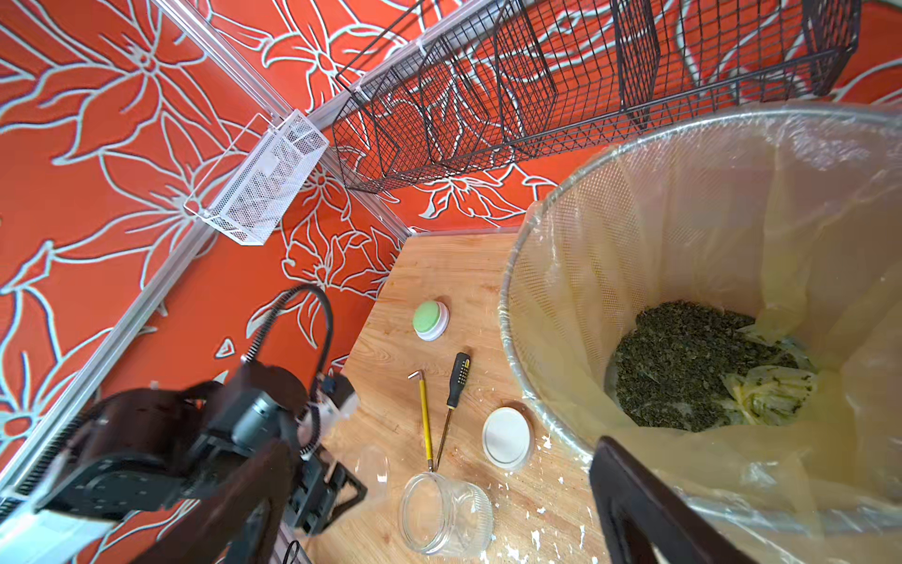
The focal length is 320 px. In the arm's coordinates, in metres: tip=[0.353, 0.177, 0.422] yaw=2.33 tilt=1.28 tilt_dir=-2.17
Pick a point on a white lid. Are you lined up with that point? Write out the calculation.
White lid: at (505, 429)
Spot straight below the gripper: (665, 552)
Error right in the image ~ -0.157 m
Error up in the image ~ 0.141 m
Image right, in the arm's axes = (cos(yaw), sin(yaw)) = (cos(2.33), sin(2.33)) = (-0.688, 0.725)
Image up, in the arm's axes = (-sin(yaw), cos(yaw)) = (-0.725, -0.688)
Move = error right * image right + error up * image up = -0.157 * (-0.688, 0.725) + 0.141 * (-0.725, -0.688) = (0.006, -0.211) m
Goal = tip + move = (0.353, 0.177) + (0.006, -0.211) = (0.359, -0.034) m
Distance to move = sqrt(0.006**2 + (-0.211)**2) = 0.211 m
Lined up (within 0.02 m)? 0.211 >= 0.02, so no
